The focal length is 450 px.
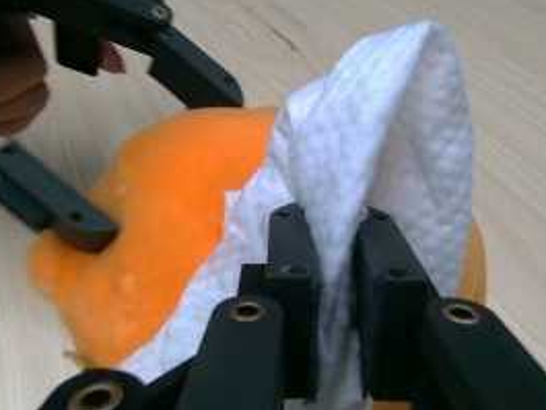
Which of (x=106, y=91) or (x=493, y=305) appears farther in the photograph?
(x=106, y=91)

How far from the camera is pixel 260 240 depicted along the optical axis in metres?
0.103

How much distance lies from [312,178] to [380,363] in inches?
1.51

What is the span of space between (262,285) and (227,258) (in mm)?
23

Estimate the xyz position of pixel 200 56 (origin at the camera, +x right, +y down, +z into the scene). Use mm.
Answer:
(-27, -55, 168)

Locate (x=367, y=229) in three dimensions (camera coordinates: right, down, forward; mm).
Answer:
(19, 5, 90)

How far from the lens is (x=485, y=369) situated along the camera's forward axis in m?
0.055

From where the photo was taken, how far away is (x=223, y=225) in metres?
0.115

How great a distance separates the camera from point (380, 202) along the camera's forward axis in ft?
0.338

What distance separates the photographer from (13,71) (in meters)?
0.166

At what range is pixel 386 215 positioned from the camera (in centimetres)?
9.7

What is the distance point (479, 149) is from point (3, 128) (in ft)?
0.818

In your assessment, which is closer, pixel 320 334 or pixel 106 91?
pixel 320 334

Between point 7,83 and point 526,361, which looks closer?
point 526,361

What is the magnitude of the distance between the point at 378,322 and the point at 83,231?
87 millimetres

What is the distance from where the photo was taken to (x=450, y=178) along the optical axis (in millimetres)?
100

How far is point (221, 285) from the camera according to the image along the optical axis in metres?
0.101

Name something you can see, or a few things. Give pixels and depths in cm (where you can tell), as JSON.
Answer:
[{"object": "folded white wipe", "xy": [382, 165]}, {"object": "toy", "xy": [153, 215], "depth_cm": 11.8}]
